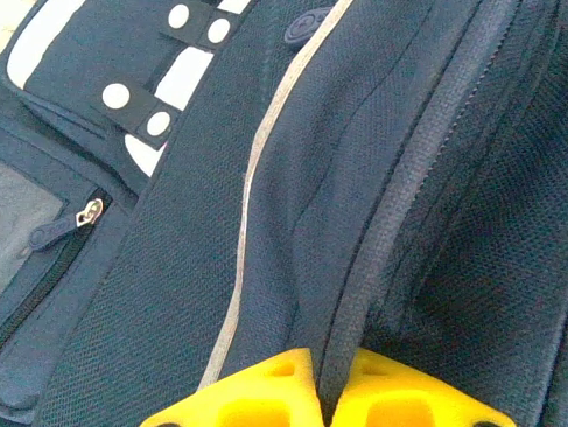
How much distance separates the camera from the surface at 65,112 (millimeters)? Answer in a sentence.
The distance between the lens and the surface at 65,112 is 275 mm.
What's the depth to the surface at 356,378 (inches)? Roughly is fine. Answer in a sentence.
The depth of the surface at 356,378 is 3 in.
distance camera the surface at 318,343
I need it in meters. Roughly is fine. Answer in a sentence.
The depth of the surface at 318,343 is 0.08 m.
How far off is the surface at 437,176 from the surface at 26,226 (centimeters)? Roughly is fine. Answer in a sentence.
Measured point to point, the surface at 26,226 and the surface at 437,176 are 24 cm apart.
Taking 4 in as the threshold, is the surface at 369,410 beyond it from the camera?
no
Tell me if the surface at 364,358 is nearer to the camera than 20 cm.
yes
